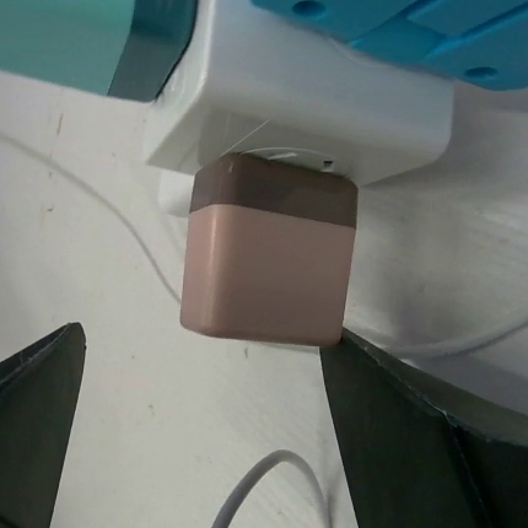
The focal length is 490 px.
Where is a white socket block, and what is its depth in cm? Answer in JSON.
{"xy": [260, 85], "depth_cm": 8.4}
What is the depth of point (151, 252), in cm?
27.0
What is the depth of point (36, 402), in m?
0.109
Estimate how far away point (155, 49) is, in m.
0.088
